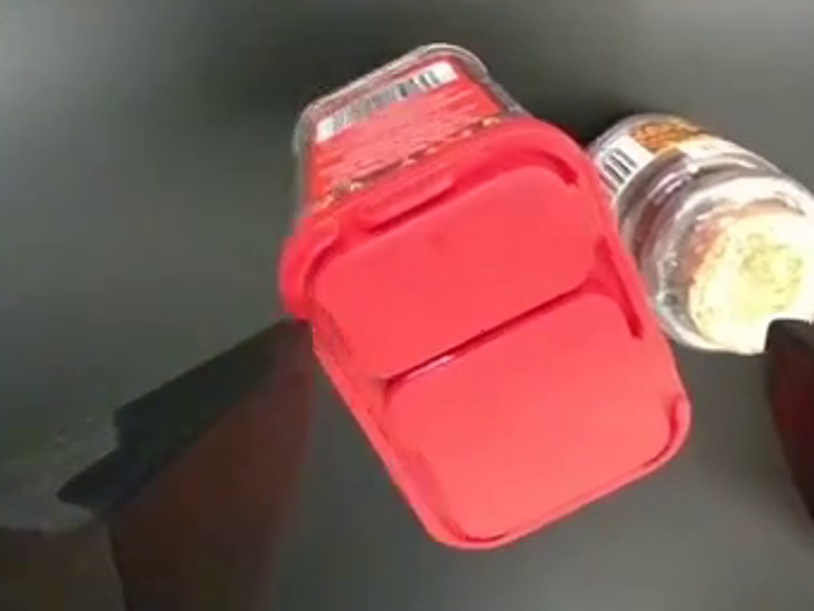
### From which side should air be blown at the tiny jar at x=717, y=232 to move it away from the photo's middle, left or right?
left

### If arms enter from the left and right edges of the photo and the nearer arm always does the grasp, should the left arm take the tiny jar at x=717, y=232?
no

